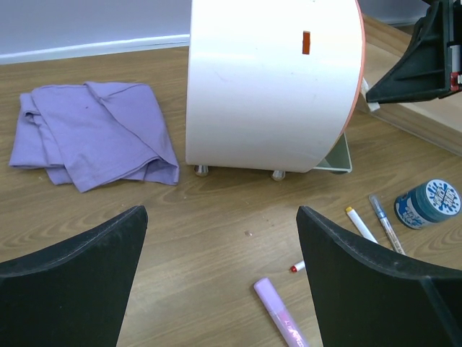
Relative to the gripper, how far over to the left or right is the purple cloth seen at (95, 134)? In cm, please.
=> 19.6 cm left or so.
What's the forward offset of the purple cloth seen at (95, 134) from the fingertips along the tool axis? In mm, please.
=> Estimated 233 mm.
